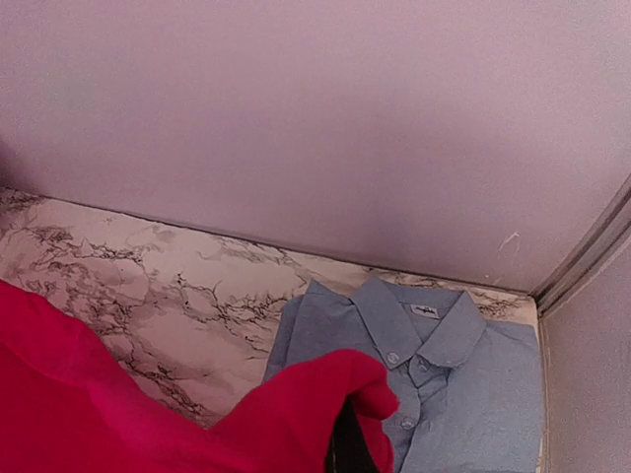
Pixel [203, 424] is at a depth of 29.2 centimeters.
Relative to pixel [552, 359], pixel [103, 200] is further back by 11.8 centimeters.
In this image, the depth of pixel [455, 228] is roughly 34.9 centimeters.
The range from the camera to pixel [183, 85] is 28.8 centimeters.
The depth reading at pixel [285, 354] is 32.6 centimeters.
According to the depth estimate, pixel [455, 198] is 31.9 centimeters from the camera.
